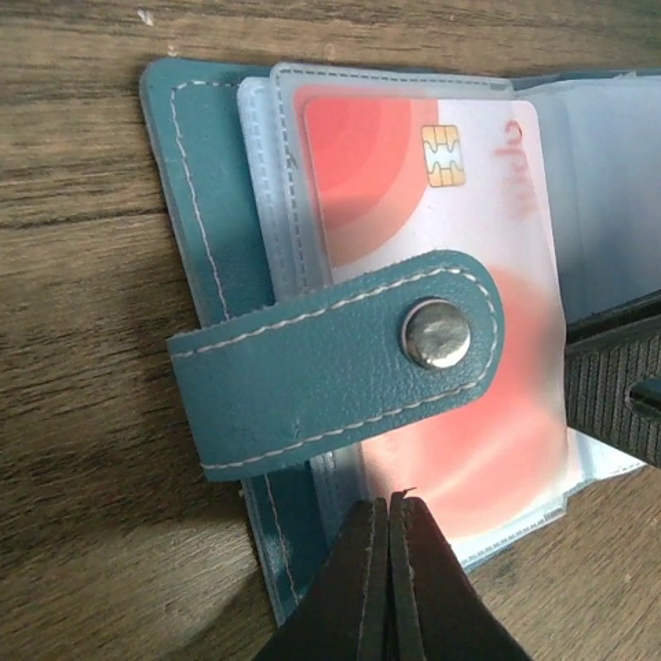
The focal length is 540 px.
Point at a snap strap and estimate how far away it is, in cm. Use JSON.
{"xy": [340, 358], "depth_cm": 7.2}
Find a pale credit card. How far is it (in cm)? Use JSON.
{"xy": [394, 153], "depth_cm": 9.4}
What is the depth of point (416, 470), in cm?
9.7
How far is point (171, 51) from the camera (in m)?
0.085
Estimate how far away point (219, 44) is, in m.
0.090
